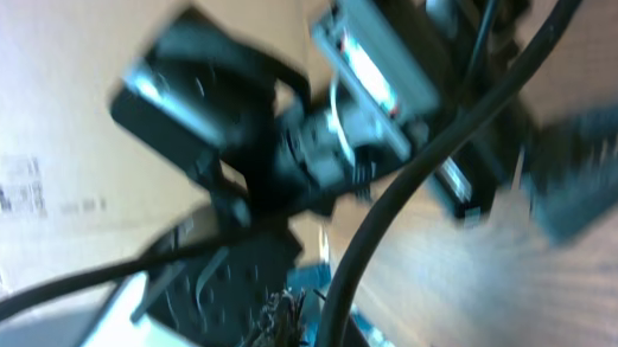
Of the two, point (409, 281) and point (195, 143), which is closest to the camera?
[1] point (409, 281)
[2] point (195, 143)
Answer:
[2] point (195, 143)
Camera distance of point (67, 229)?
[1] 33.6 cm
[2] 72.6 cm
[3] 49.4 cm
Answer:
[2] 72.6 cm
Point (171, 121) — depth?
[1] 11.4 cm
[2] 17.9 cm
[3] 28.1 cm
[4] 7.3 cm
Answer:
[2] 17.9 cm
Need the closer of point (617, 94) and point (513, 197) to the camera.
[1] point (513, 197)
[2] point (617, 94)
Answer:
[2] point (617, 94)
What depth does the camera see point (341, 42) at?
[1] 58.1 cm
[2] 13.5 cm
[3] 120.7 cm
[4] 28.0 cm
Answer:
[2] 13.5 cm
